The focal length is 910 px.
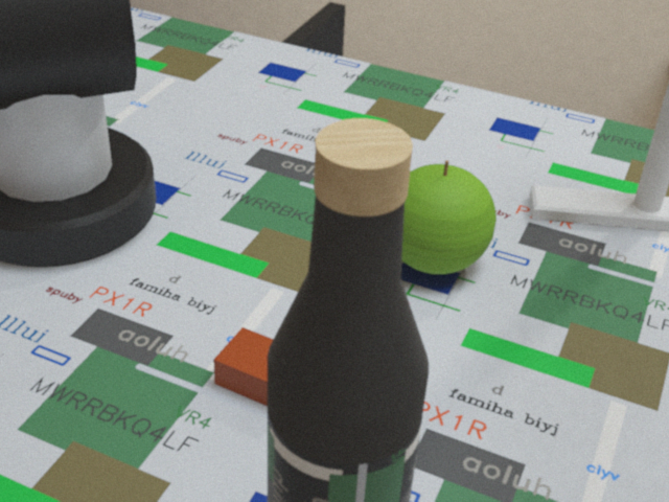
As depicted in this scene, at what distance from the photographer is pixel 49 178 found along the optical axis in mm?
578

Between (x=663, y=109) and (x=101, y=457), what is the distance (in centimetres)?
41.4

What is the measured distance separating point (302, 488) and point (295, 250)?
0.940 feet

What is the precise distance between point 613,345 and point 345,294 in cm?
30.7

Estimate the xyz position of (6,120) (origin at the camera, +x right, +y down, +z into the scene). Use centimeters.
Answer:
(-20.0, -7.9, 55.2)

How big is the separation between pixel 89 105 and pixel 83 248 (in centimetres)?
9.1

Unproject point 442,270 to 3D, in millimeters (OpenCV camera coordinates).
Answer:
(68, 12, 579)

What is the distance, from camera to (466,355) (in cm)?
54.2

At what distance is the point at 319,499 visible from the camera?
0.342 metres

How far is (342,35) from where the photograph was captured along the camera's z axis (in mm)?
2854

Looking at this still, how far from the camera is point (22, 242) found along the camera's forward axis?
1.875 feet

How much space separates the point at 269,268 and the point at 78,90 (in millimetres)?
163

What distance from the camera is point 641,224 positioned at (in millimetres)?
647

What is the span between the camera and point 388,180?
27.4 cm

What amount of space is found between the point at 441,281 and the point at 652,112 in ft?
7.880

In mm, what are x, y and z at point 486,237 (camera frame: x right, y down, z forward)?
(95, -8, 573)

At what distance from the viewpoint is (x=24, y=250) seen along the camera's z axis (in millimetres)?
576

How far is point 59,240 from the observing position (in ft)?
1.882
